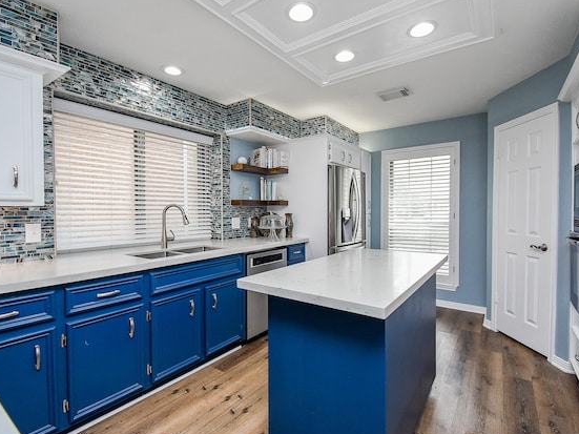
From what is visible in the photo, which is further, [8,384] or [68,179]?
[68,179]

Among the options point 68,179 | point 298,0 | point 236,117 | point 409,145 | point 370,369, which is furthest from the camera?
point 409,145

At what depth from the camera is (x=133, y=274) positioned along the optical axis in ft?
6.58

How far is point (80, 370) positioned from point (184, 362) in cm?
72

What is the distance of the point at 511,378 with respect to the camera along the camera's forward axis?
2.32m

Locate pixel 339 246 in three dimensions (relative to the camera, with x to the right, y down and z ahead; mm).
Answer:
(593, 347, 3637)

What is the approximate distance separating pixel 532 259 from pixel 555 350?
0.76m

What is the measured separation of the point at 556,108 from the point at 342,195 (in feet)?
6.67

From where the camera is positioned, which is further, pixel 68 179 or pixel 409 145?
pixel 409 145

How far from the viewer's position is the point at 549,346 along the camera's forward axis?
2.58m

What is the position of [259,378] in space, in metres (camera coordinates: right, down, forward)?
(-0.23, 1.22, 2.32)

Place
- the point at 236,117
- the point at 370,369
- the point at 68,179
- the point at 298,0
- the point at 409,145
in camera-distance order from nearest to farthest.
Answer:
the point at 370,369
the point at 298,0
the point at 68,179
the point at 236,117
the point at 409,145

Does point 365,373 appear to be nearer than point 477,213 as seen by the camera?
Yes

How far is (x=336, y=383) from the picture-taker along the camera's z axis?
4.53 feet

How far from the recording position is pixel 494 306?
3.24 m

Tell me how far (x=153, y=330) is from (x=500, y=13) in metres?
3.05

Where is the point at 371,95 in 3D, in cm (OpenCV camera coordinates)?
(85, -127, 324)

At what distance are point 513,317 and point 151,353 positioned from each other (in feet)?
10.6

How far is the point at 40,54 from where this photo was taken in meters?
1.93

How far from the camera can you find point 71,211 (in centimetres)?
238

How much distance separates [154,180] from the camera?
295 cm

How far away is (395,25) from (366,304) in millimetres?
1886

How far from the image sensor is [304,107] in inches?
144
